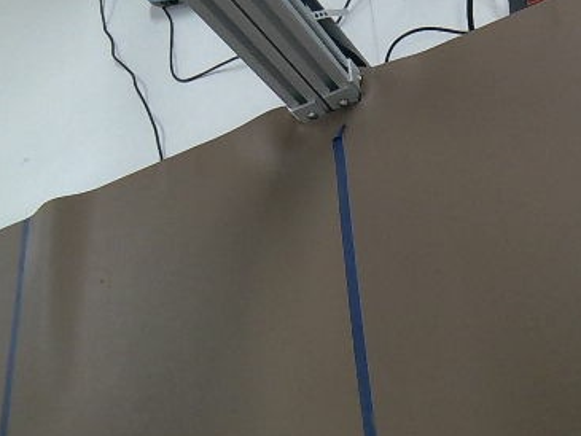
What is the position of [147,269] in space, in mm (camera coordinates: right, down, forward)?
(-138, 51, 729)

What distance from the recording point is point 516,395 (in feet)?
1.587

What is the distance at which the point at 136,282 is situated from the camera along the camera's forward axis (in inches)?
28.74

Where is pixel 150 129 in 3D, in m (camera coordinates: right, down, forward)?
(-0.179, -0.113, 0.988)

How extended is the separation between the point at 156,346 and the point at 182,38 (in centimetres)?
49.8

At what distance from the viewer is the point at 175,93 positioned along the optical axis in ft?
3.247

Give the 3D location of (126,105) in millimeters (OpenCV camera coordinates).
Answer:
(-219, -150, 1036)

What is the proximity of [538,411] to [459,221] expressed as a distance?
0.528 feet

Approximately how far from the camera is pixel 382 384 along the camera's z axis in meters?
0.542

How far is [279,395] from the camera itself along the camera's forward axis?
1.931ft

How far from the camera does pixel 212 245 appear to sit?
69.5 centimetres

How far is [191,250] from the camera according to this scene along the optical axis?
70.8 cm

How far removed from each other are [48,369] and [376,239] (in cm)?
36.7

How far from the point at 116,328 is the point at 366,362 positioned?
0.276 meters

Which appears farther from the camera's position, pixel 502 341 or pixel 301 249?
pixel 301 249

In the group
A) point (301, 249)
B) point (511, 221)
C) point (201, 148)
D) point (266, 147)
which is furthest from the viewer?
point (201, 148)

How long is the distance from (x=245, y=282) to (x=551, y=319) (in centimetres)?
27.4

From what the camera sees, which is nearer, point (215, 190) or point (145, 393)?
point (145, 393)

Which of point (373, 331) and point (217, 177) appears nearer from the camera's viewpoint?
point (373, 331)

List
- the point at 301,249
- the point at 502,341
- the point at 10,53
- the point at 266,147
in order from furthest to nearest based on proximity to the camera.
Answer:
the point at 10,53 > the point at 266,147 > the point at 301,249 > the point at 502,341

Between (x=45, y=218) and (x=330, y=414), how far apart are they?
0.437 m

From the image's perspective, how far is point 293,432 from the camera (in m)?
0.567

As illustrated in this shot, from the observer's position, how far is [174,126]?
96.4cm
